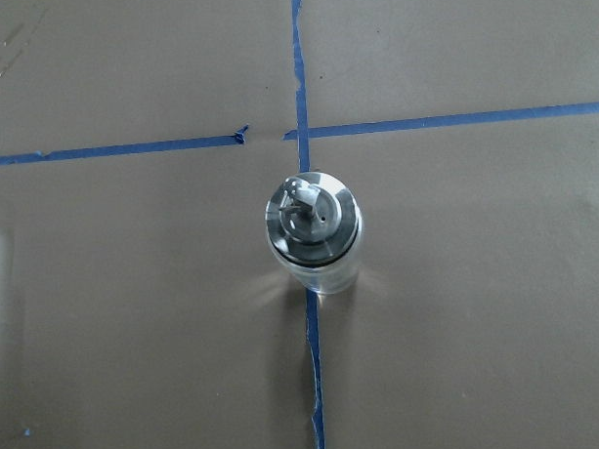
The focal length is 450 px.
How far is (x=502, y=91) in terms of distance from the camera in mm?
429

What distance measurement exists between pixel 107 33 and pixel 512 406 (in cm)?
52.9

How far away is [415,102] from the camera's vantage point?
0.434m

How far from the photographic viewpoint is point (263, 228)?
42.1 cm

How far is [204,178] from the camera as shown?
1.431ft

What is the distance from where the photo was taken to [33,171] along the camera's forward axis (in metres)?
0.453

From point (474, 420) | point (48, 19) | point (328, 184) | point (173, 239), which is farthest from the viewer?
point (48, 19)

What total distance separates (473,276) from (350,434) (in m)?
0.171

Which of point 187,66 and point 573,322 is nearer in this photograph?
point 573,322

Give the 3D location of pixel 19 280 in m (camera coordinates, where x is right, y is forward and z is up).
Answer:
(-0.269, 0.430, -0.054)

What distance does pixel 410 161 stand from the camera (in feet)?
1.385

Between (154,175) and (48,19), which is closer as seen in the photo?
(154,175)

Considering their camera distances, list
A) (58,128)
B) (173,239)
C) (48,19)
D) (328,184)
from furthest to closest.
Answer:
(48,19) > (58,128) > (173,239) > (328,184)

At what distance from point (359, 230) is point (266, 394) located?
0.666 feet

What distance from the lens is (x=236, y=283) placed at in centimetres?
41.2

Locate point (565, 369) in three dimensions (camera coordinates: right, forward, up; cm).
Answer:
(21.9, 37.3, -12.0)

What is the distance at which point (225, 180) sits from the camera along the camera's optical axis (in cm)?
43.4

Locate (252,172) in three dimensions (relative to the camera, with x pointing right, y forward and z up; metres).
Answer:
(-0.045, 0.433, 0.050)

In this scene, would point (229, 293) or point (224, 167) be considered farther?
point (224, 167)

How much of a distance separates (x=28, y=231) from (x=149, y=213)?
12.3 cm

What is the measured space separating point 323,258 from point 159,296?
22.5cm

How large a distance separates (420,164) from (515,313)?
0.154 meters

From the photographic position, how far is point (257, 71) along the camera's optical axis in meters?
0.456
